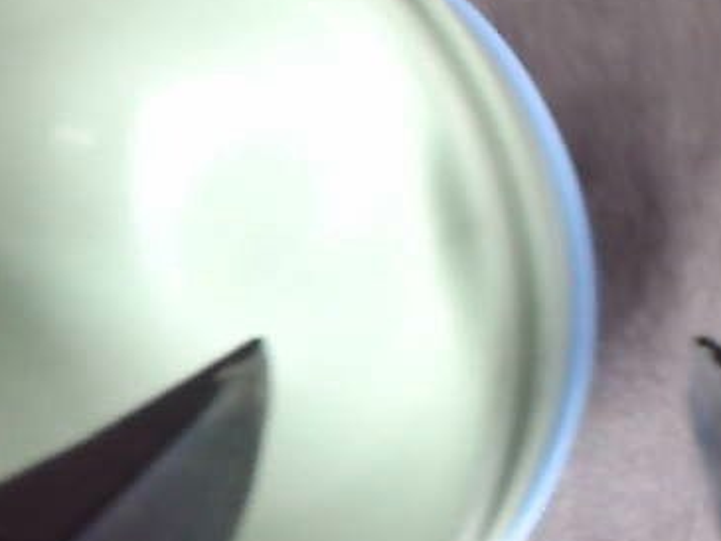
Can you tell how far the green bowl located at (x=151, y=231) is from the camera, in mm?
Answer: Close to 222 mm.
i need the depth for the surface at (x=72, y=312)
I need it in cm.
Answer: 21.3 cm from the camera.
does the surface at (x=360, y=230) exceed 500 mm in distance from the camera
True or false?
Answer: false
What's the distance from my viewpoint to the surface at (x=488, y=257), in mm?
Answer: 148 mm from the camera.
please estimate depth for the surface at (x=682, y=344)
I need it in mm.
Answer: Somewhere near 185 mm.
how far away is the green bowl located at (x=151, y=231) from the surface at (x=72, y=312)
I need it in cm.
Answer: Around 2.5 cm, point to point.
